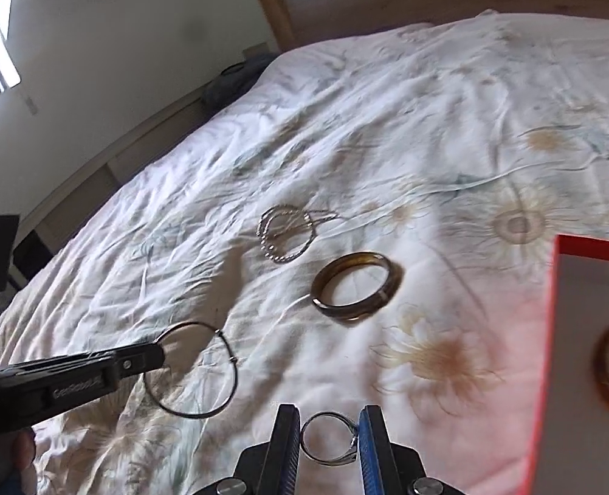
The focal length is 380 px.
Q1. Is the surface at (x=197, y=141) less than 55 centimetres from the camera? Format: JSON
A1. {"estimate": false}

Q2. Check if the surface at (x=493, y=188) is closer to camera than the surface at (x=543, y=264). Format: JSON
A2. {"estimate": false}

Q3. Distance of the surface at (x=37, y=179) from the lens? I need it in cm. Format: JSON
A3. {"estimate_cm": 124}

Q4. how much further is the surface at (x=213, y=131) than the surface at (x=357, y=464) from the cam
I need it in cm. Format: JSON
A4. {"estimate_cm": 94}

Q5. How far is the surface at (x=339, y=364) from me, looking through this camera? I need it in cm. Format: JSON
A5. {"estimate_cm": 25}

